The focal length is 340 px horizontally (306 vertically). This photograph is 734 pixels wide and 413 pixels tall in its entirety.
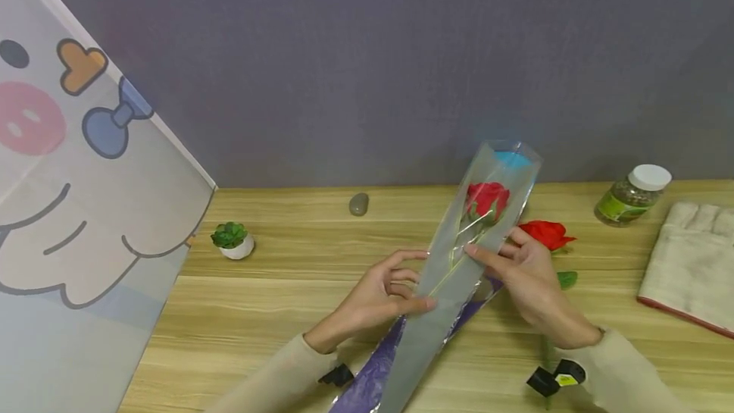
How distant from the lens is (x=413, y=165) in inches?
25.86

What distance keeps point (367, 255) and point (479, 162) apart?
26.5 cm

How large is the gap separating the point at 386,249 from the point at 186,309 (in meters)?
0.375

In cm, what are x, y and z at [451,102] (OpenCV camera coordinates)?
(12.0, -16.4, 50.7)

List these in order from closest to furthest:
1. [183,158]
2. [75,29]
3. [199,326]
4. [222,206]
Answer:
[75,29]
[199,326]
[183,158]
[222,206]

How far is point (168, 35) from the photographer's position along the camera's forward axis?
1.384ft

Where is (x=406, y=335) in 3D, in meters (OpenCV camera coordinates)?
(0.051, 0.185, 0.440)

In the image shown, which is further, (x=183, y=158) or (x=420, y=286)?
(x=183, y=158)

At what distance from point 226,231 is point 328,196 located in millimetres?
222

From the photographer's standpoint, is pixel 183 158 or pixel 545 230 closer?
pixel 545 230

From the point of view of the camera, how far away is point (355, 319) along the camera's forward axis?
0.403 metres

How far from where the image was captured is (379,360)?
0.491 metres

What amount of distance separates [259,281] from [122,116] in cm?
36.2

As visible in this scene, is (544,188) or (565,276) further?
(544,188)

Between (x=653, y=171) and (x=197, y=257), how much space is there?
0.784m

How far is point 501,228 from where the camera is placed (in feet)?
1.499

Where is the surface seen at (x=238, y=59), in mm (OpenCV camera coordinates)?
(-171, -216, 452)

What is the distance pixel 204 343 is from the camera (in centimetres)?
53.6

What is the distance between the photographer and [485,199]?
0.451 metres

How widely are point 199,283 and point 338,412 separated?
0.345 meters

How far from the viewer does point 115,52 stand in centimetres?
46.0

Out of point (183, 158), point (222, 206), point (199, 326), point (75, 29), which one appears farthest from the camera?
point (222, 206)

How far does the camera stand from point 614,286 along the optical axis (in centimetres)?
53.7
